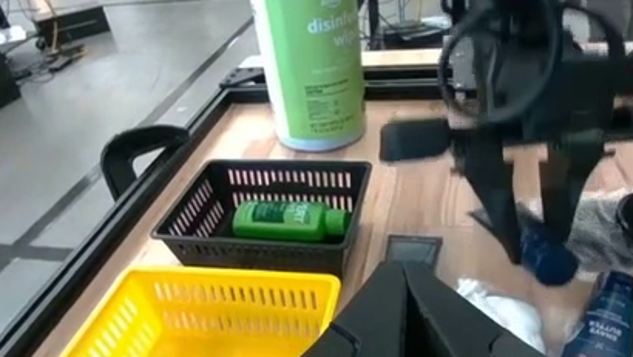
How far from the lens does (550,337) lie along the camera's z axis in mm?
300

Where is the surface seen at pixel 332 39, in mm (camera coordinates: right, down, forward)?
(17, -136, 502)

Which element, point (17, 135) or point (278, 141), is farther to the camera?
point (17, 135)

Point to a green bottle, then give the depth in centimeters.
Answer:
(291,220), 42.7 centimeters

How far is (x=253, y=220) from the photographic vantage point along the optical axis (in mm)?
437

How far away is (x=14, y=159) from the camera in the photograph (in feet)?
8.747

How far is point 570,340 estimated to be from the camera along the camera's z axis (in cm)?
29.4

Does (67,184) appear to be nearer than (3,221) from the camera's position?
No

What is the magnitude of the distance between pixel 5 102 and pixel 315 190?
3501 mm

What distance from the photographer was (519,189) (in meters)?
0.452

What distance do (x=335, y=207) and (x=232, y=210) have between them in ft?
0.331

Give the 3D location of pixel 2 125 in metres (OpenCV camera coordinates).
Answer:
(-1.822, -0.300, 3.061)

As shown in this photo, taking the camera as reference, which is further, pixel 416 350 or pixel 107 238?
pixel 107 238

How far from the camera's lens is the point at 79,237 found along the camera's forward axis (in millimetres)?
1987

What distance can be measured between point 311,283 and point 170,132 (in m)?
0.327

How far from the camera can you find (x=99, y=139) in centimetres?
273.1

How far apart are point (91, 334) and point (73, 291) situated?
121 mm

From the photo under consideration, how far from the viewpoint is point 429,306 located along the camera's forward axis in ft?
0.265
